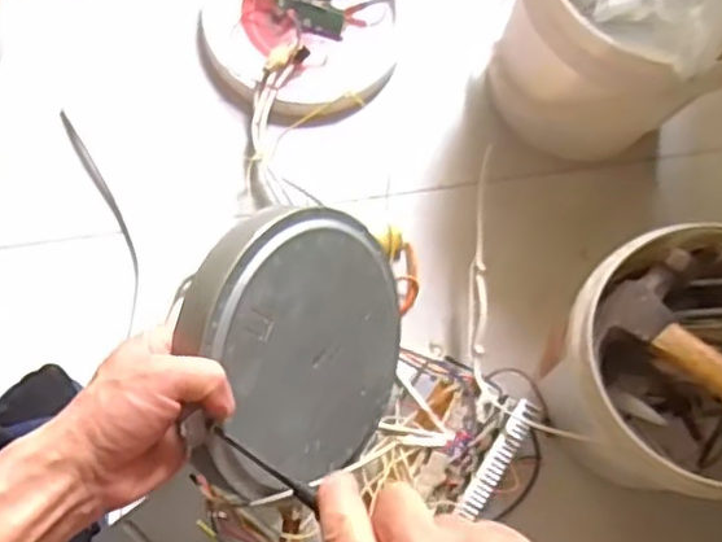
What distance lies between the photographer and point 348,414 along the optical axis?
56.6 cm

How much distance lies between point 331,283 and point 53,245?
0.423 m

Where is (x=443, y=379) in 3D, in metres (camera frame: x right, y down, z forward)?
(0.078, 0.110, 0.831)

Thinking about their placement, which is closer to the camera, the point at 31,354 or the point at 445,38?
the point at 31,354

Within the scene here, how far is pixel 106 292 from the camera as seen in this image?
32.40 inches

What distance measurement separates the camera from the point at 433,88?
0.960 m

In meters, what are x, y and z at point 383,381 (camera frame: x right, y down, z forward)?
(0.013, 0.080, 0.588)

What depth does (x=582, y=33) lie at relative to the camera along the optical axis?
756 millimetres

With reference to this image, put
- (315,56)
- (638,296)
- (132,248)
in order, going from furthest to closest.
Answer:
(315,56)
(132,248)
(638,296)

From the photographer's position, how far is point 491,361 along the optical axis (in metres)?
0.853

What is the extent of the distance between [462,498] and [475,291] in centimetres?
19.9

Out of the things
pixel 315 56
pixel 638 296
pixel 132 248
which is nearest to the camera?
pixel 638 296

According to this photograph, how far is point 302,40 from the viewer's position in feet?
3.025

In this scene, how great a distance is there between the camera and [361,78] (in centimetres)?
93.6

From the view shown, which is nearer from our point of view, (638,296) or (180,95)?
(638,296)

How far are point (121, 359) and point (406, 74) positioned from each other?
0.609 m

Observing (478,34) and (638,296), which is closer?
(638,296)

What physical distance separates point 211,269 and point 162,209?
1.320ft

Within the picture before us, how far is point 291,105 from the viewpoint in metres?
0.898

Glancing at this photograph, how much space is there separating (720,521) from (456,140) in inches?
18.29

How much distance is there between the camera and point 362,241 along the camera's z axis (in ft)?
1.826

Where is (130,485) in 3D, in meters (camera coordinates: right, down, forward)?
(-0.126, 0.117, 0.422)

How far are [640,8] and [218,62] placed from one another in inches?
16.26
